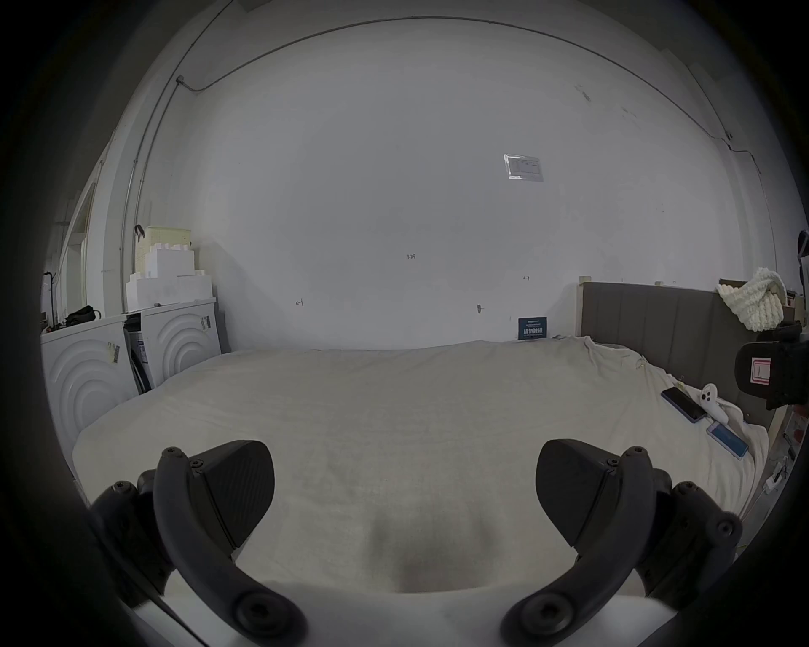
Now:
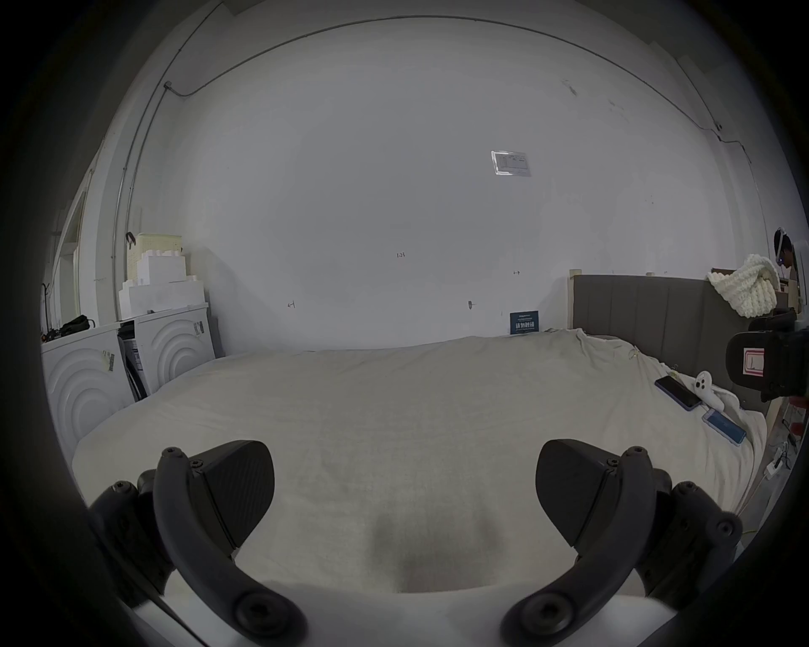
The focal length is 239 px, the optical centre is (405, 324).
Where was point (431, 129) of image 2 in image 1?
[444, 131]
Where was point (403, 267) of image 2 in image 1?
[413, 269]
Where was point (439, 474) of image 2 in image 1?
[446, 479]
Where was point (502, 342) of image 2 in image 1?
[510, 347]
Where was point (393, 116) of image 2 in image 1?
[406, 117]
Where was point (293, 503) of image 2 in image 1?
[298, 505]
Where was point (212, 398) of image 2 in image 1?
[217, 394]
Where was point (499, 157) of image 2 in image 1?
[512, 161]
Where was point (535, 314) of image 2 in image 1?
[543, 320]
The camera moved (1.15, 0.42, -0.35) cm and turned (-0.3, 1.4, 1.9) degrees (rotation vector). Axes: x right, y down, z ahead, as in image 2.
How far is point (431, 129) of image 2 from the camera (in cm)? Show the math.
In image 1: (444, 131)
Lens distortion: too large to triangulate
Estimated depth ≈ 103.6 cm
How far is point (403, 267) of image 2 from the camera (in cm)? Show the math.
In image 1: (413, 269)
Lens distortion: small
With the camera's turn undone = (413, 269) rotated by (0.3, -1.4, -1.9) degrees = (405, 268)
Parallax in x = 405 - 403 = 2 px, too small to triangulate
Estimated depth ≈ 119.2 cm
